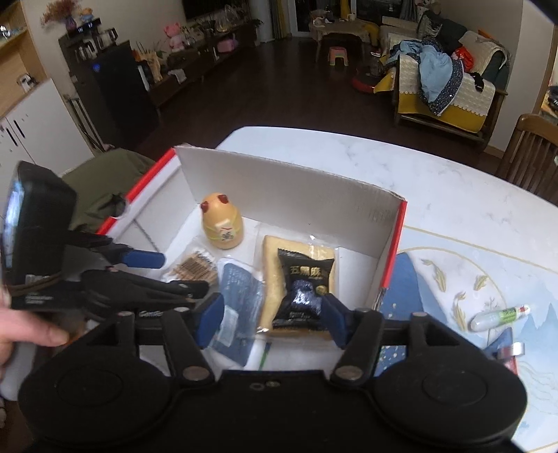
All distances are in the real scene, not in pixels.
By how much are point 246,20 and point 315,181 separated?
4.343 meters

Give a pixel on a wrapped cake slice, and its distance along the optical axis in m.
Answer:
(279,279), 0.254 m

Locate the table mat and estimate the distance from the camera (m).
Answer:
[471,279], 0.270 m

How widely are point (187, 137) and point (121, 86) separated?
28.87 inches

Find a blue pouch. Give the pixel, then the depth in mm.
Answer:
[237, 296], 238 mm

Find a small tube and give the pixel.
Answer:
(499, 315)

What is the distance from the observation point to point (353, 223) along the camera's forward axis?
276 millimetres

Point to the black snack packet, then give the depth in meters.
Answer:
(303, 289), 0.225 meters

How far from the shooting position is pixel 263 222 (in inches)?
13.86

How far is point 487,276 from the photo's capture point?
26.6 cm

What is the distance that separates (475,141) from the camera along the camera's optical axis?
1448 mm

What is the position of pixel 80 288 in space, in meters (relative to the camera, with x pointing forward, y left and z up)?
(0.130, 0.124, -0.032)

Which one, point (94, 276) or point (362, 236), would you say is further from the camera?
point (362, 236)

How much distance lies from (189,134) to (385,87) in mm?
1547

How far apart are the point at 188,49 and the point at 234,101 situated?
3.428 feet

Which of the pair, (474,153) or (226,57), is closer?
(474,153)

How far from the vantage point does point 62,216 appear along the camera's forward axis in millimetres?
111

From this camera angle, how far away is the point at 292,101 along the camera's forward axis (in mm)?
2026

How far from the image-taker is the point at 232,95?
224.3 cm

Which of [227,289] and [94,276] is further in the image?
[227,289]

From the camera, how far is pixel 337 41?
2.519 metres

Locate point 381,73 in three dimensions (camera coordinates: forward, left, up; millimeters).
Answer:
(1782, -934, 1429)
